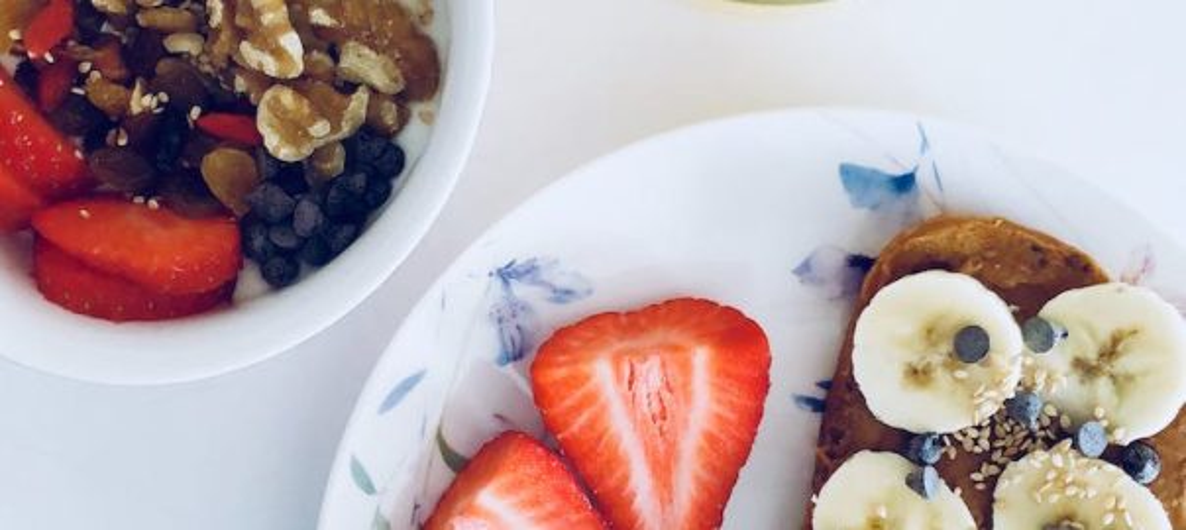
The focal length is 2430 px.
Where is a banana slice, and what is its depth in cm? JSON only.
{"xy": [929, 358], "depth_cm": 43.4}
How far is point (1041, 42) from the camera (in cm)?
45.2
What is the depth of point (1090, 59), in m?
0.453
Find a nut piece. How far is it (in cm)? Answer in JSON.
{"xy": [309, 118], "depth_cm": 39.9}
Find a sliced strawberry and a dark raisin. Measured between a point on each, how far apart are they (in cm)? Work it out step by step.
Sliced strawberry: pixel (144, 244), depth ≈ 40.1 cm
Dark raisin: pixel (189, 195), depth ≈ 40.6 cm
Gap in the image plane ≈ 1.1 cm
Depth gap = 40.6 - 40.1 = 0.5 cm
Distance = √(gap in the image plane² + depth gap²) = √(1.1² + 0.5²) = 1.2 cm
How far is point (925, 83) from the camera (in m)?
0.451
